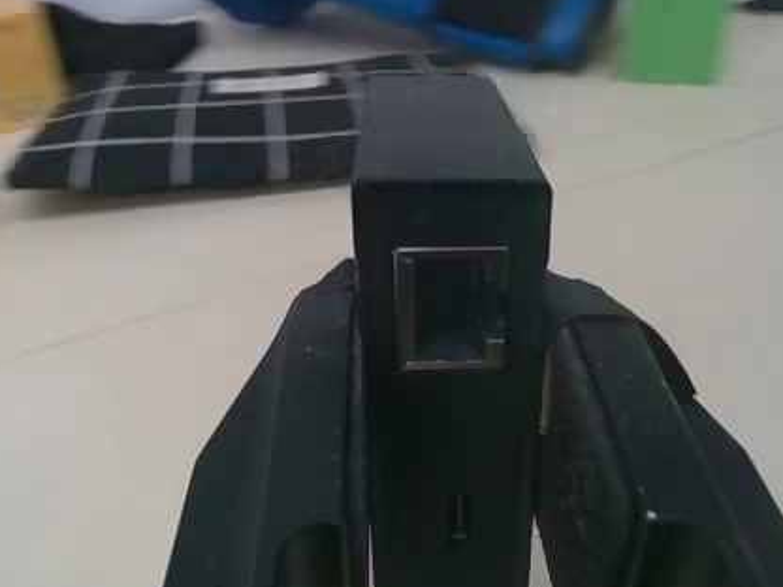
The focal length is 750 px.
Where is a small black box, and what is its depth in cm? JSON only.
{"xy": [448, 339], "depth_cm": 7.7}
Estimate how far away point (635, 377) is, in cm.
6.9
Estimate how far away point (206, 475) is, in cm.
6.5
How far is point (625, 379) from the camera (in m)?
0.069
